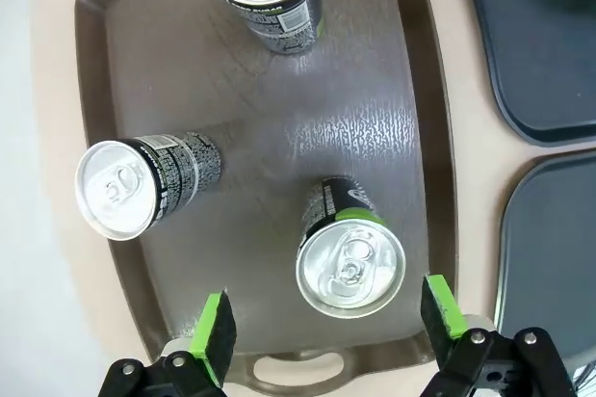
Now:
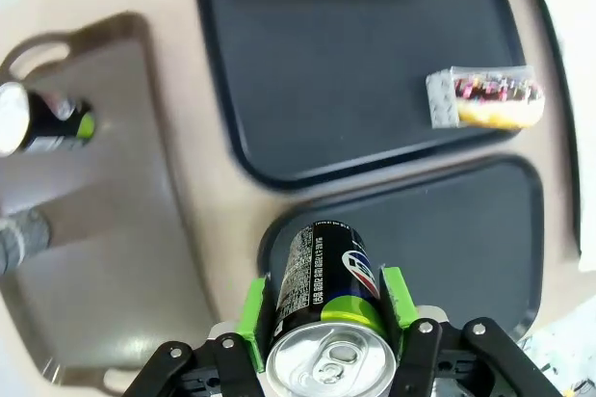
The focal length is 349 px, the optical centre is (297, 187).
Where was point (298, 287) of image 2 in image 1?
moved
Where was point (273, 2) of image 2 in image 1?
out of view
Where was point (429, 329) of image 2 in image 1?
on the gripper
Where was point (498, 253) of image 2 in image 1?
out of view
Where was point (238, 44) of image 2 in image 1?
out of view
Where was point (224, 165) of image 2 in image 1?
[480, 103]
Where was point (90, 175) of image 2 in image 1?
[303, 92]
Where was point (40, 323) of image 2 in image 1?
[167, 295]
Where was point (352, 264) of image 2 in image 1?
moved
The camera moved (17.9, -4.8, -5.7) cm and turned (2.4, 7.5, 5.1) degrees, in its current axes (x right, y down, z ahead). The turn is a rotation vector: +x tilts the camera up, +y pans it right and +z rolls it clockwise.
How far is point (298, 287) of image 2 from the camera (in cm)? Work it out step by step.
Same point in image 1: it moved, so can't triangulate
Depth by eye: about 13.0 cm
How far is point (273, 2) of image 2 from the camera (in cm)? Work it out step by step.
Same point in image 1: out of view, so can't triangulate
Depth by eye: about 30.9 cm
